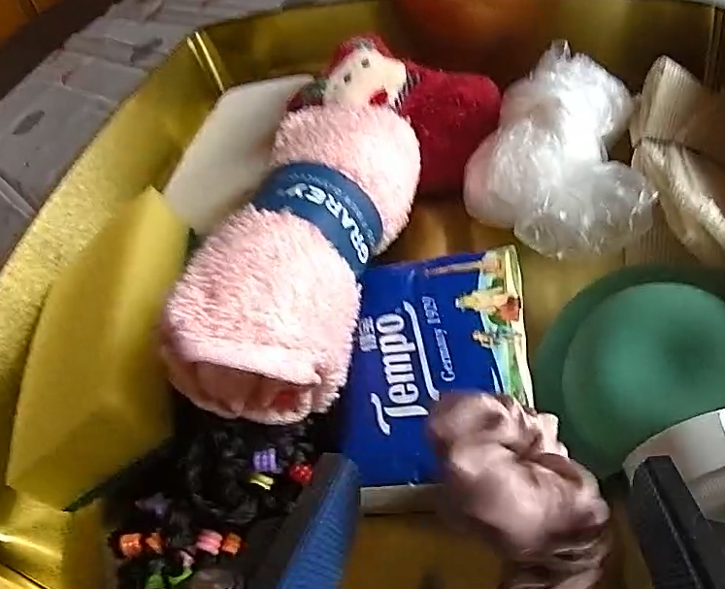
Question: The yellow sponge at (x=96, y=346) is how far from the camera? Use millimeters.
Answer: around 171mm

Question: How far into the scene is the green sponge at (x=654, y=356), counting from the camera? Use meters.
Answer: around 0.137m

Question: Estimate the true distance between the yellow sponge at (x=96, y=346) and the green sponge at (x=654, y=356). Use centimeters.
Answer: around 15.9cm

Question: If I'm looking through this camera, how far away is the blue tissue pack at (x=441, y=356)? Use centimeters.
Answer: around 16.1cm

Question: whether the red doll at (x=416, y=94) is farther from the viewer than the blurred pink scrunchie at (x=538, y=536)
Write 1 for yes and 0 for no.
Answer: 1

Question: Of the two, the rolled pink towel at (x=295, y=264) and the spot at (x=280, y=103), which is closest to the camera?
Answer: the rolled pink towel at (x=295, y=264)

